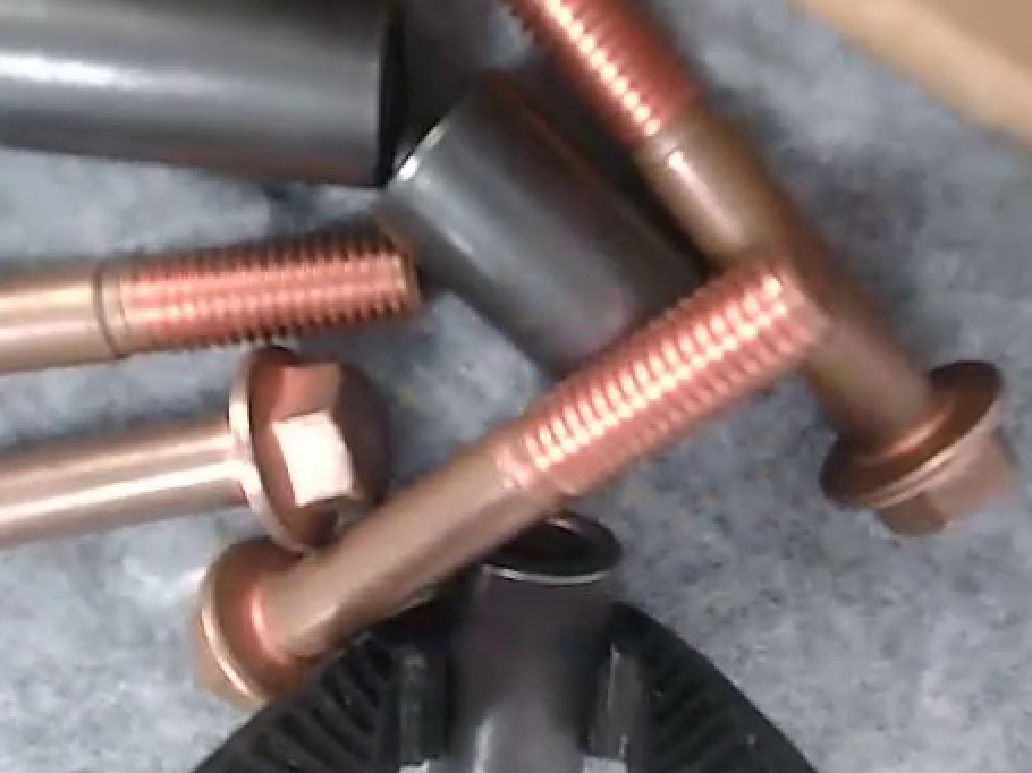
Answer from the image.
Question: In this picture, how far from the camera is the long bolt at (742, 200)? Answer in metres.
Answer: About 0.102 metres

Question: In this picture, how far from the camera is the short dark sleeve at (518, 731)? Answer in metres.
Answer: About 0.114 metres

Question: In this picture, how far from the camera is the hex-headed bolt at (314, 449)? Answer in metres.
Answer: About 0.108 metres

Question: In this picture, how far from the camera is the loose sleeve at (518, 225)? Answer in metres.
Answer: About 0.096 metres

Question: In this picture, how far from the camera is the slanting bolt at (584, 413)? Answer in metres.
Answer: About 0.097 metres

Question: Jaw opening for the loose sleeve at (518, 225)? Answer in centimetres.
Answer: About 1.8 centimetres

